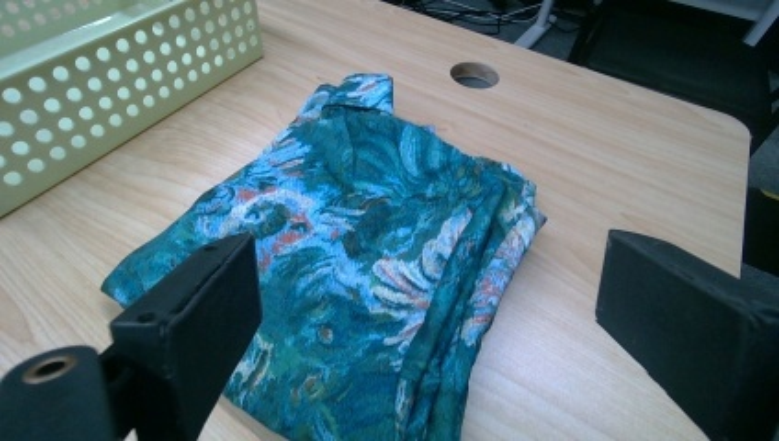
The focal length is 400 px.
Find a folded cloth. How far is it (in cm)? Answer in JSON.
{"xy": [368, 267], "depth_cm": 23.8}
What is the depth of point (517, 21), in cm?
193.6
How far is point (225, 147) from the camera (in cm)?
32.2
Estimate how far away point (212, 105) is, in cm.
35.6
